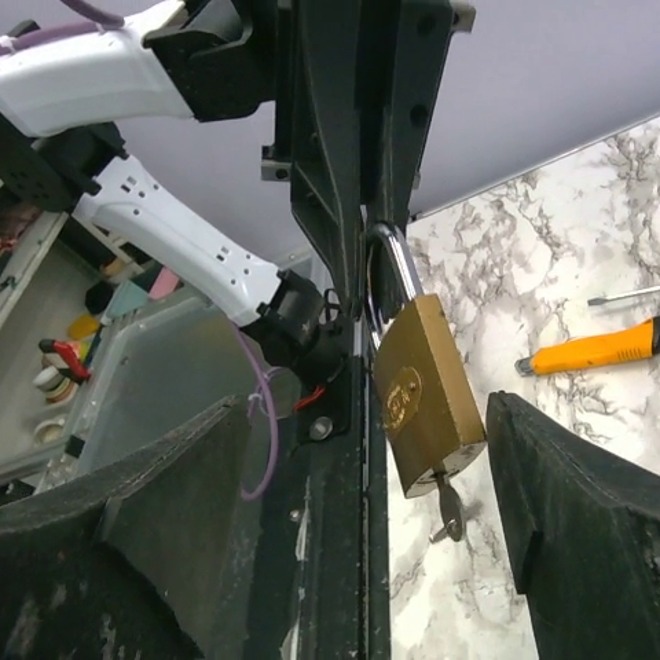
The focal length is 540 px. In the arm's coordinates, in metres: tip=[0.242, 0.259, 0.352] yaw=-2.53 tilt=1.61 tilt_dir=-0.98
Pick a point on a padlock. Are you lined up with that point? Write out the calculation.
Padlock: pixel (432, 420)
Spot straight below the gripper: (430, 471)
Gap right in the image: about 0.006 m
Gap up in the image: about 0.013 m
Image right, in the arm's axes = (cos(yaw), sin(yaw)) = (cos(-2.53), sin(-2.53)) = (-0.819, -0.574)
Image up, in the arm's axes = (-sin(yaw), cos(yaw)) = (0.574, -0.819)
Move = gap right * image right + gap up * image up = 0.006 * (-0.819, -0.574) + 0.013 * (0.574, -0.819) = (0.003, -0.014) m
New position = tip + move = (0.242, 0.259) + (0.003, -0.014) = (0.245, 0.245) m
Distance to move = sqrt(0.003^2 + (-0.014)^2) = 0.014 m
Lined up (within 0.02 m)? 0.014 < 0.02, so yes
